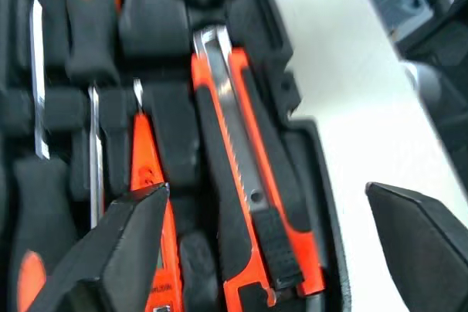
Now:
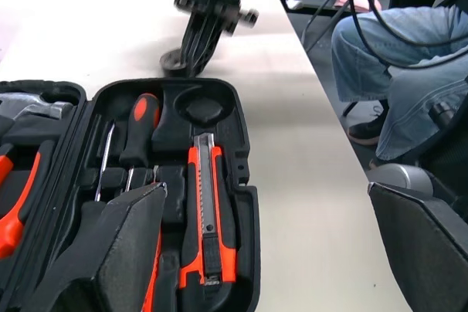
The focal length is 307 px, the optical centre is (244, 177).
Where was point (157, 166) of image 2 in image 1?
[138, 83]
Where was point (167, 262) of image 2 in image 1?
[193, 255]
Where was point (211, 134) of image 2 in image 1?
[222, 29]
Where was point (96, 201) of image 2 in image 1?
[42, 155]
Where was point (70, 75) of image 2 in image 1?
out of view
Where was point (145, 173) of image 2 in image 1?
[122, 99]
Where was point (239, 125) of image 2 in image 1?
[265, 10]
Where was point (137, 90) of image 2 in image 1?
out of view
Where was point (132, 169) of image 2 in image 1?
[94, 90]
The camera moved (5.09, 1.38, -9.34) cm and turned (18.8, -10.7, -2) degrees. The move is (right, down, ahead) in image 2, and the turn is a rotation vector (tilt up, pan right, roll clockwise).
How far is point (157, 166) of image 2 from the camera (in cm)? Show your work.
Match in image 1: (138, 83)
Lens distortion: small
With the camera's turn undone = (138, 83) rotated by (-18.8, 10.7, 2) degrees = (204, 186)
Disparity in x = 204 - 157 = 47 px
Pixels from centre = 204 - 244 = -40 px
Depth = (focal length * move right - pixels from centre * move ahead) / disparity = (307 * 5.09 - (-40) * (-9.34)) / 47 = (1562.63 - 373.6) / 47 = 1189.03 / 47 = 25.3 cm
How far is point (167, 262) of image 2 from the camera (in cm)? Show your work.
Match in image 1: (193, 255)
Lens distortion: small
With the camera's turn undone = (193, 255) rotated by (-18.8, 10.7, 2) degrees = (243, 373)
Disparity in y = 373 - 262 = 111 px
Pixels from centre = 373 - 177 = 196 px
Depth = (focal length * move down - pixels from centre * move ahead) / disparity = (307 * 1.38 - 196 * (-9.34)) / 111 = (423.66 - (-1830.64)) / 111 = 2254.3 / 111 = 20.3 cm
